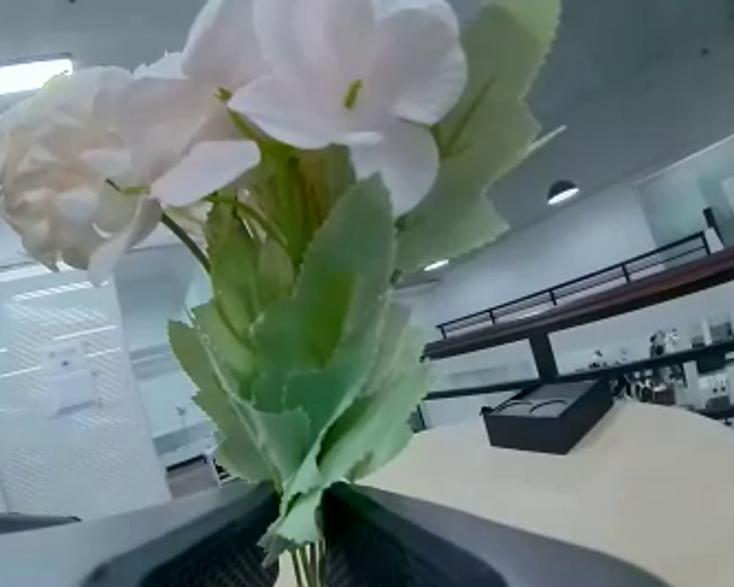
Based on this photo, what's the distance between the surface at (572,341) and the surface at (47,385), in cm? About 666 cm.
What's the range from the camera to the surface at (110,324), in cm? 195 cm or so.
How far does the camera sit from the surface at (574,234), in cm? Roughly 542 cm from the viewpoint.
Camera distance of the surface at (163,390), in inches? Around 135 in.
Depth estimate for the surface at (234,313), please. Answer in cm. Looks like 10 cm.
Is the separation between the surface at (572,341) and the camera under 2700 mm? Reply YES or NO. NO.
